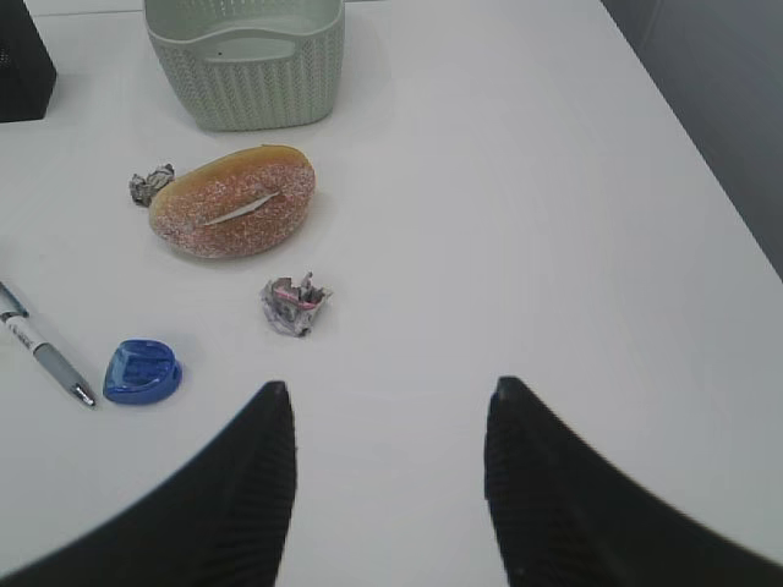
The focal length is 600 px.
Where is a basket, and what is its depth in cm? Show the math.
Position in the image: (248, 64)
Opposite edges: (162, 65), (340, 65)
Apparent size = 340 - 162 = 178 px
Real size ≈ 13.5 cm
Depth = focal length × real size / apparent size = 600 × 13.5 / 178 = 45.5 cm
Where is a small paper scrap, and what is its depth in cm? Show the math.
Position in the image: (291, 306)
Opposite edges: (275, 329), (308, 273)
Apparent size = √((308 - 275)² + (329 - 273)²) = 65 px
Real size ≈ 4.2 cm
Depth = focal length × real size / apparent size = 600 × 4.2 / 65 = 38.8 cm
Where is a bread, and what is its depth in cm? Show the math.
Position in the image: (191, 213)
Opposite edges: (164, 237), (313, 173)
Apparent size = √((313 - 164)² + (237 - 173)²) = 162 px
Real size ≈ 11.0 cm
Depth = focal length × real size / apparent size = 600 × 11.0 / 162 = 40.7 cm
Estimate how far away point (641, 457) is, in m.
0.34
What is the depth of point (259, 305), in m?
0.40
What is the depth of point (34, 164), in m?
0.48
